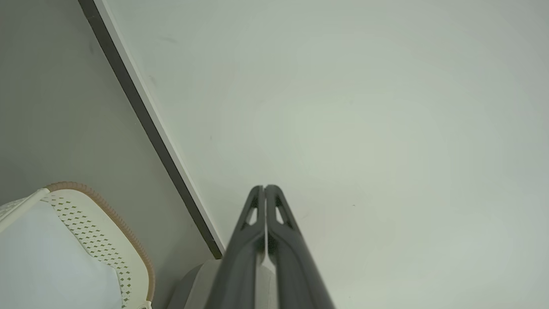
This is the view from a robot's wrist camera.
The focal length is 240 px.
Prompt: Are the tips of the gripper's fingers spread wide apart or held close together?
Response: The tips of the fingers are held close together.

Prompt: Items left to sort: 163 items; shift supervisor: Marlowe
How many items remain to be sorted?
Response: 163 items

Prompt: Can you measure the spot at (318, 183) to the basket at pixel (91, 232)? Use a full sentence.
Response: The actual distance between the spot at (318, 183) and the basket at pixel (91, 232) is close to 24.1 inches.

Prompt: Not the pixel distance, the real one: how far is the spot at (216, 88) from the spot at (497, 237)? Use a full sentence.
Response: The estimated distance from the spot at (497, 237) to the spot at (216, 88) is 41.5 inches.

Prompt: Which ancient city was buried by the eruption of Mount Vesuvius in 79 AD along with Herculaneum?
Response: The city of Pompeii was buried by that eruption.

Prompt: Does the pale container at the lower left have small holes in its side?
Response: Yes, its side has rows of small holes.

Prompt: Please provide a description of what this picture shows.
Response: The picture shows a grey two-fingered gripper in front of a large, plain white surface with a dark strip along its edge, and a pale perforated basket partly visible at the lower left.

